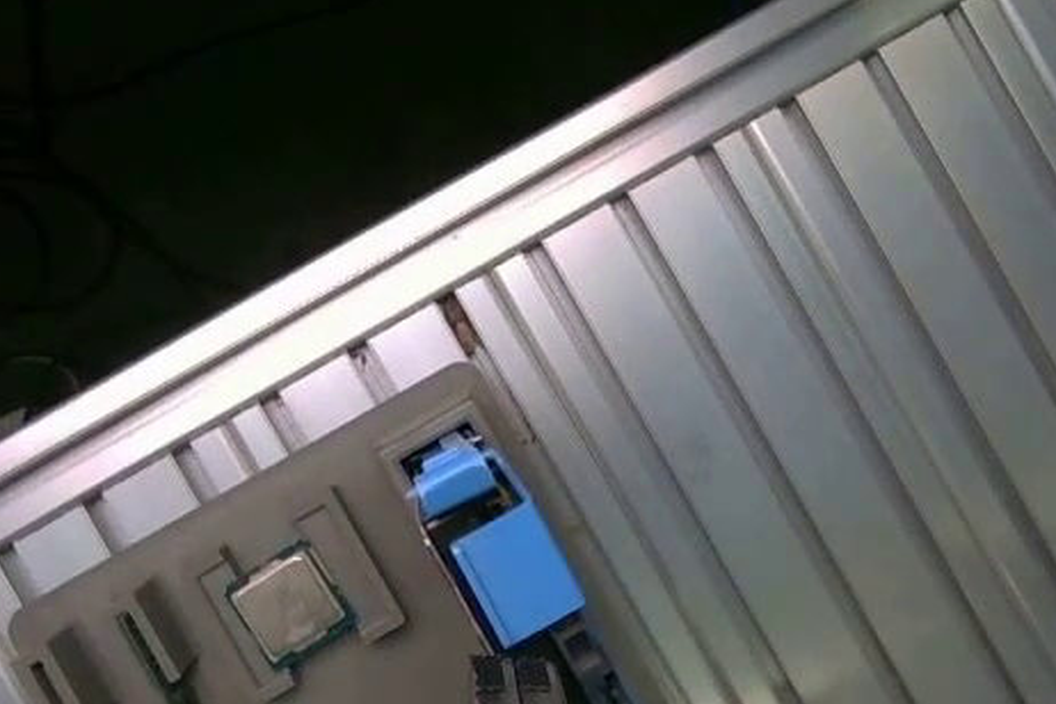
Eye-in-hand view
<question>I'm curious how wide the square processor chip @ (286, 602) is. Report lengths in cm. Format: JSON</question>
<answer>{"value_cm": 3.5}</answer>
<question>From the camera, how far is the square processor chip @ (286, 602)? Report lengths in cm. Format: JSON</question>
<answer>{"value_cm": 33.4}</answer>
